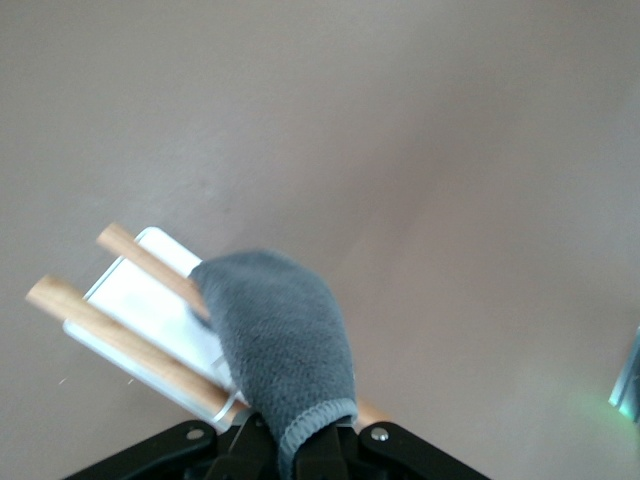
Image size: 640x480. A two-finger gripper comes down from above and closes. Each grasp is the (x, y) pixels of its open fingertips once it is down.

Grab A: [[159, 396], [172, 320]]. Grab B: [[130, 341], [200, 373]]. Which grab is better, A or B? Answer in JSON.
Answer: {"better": "A", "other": "too_narrow"}

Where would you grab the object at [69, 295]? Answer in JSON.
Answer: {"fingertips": [[123, 370], [163, 318]]}

